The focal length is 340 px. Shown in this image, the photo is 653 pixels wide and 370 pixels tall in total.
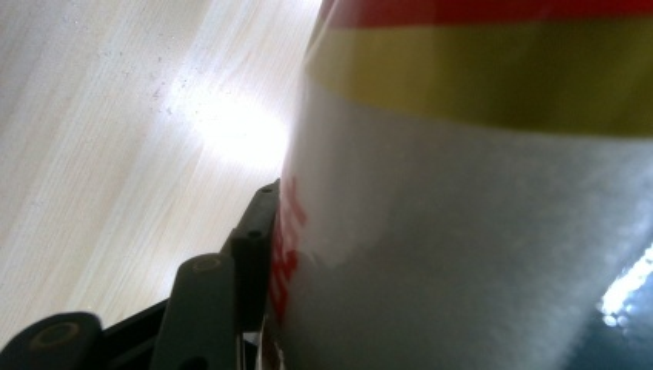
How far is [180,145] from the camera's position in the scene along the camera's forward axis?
0.237m

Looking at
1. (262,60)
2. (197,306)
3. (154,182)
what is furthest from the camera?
(262,60)

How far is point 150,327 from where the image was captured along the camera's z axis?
0.223 feet

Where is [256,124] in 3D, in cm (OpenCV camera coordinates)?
(-6.9, -6.1, 33.5)

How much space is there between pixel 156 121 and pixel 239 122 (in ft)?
0.337

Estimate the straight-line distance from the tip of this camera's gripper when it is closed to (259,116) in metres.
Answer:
0.246

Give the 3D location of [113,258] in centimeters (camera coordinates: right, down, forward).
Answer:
(-14.2, 4.9, 22.2)

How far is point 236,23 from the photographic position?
23.6 cm

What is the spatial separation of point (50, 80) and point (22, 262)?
0.295 feet

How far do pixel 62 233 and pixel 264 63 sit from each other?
0.200m

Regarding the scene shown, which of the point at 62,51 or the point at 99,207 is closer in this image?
the point at 62,51

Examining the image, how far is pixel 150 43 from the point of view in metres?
0.176

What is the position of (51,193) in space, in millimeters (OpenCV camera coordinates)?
(-131, 4, 159)

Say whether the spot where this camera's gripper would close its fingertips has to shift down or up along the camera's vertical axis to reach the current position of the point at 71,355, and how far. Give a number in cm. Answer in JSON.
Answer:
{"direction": "down", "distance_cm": 2.0}

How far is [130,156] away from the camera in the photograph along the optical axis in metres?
0.197

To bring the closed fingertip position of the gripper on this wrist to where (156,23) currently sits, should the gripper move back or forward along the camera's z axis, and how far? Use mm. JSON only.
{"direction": "forward", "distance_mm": 62}

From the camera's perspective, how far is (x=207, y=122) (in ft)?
0.833

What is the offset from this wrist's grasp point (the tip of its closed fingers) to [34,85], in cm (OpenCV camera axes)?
(-12.4, -4.6, 2.0)

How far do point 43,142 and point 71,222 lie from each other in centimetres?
5.2

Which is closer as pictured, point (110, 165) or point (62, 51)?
point (62, 51)

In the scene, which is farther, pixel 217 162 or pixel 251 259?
pixel 217 162

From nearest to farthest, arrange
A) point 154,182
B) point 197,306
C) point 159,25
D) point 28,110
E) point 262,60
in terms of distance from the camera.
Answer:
1. point 197,306
2. point 28,110
3. point 159,25
4. point 154,182
5. point 262,60

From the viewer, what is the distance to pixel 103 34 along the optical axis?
15.0 cm

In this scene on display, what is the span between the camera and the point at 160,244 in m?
0.269

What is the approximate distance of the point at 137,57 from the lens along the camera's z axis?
172mm

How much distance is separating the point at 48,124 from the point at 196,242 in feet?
0.663

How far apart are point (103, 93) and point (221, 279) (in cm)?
14.2
